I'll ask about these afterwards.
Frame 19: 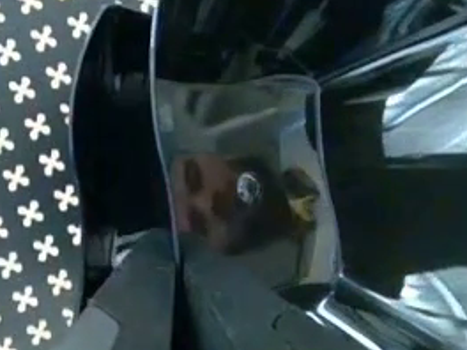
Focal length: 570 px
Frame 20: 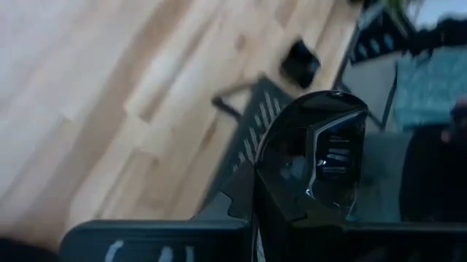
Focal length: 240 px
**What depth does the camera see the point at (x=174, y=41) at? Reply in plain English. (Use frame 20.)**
Depth: 39.0 cm.

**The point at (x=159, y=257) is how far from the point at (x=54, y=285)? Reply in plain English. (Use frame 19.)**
About 9.1 cm, straight-line.

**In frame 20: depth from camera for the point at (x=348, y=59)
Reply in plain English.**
That's 61.7 cm.

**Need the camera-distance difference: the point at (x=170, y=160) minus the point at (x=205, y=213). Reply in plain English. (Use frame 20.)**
by 32.0 cm

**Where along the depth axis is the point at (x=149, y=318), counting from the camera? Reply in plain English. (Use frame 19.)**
Depth: 7.0 cm.

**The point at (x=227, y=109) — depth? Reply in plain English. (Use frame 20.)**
I'd say 43.5 cm.

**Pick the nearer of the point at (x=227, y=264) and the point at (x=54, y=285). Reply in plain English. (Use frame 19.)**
The point at (x=227, y=264) is closest.

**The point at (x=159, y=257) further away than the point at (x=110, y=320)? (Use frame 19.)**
yes

